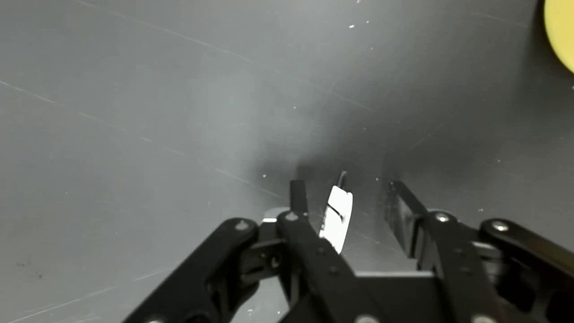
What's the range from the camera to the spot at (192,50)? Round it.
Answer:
7 in
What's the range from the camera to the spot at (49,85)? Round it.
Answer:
8 in
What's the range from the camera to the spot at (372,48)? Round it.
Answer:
7 in
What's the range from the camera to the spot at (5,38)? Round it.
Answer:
8 in
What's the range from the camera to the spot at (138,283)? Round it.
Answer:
8 in
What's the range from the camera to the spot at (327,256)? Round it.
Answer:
4 in
